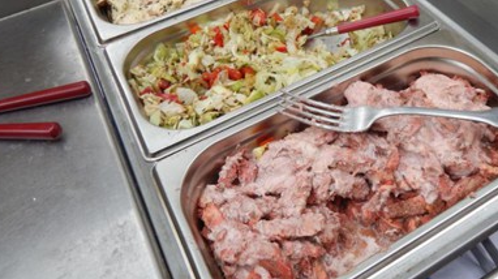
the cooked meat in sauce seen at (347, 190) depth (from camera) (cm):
38.0
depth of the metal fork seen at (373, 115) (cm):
39.6
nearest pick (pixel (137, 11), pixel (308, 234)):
pixel (308, 234)
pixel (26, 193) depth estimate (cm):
36.3
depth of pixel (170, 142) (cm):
39.2
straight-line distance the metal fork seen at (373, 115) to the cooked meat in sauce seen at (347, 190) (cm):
5.9
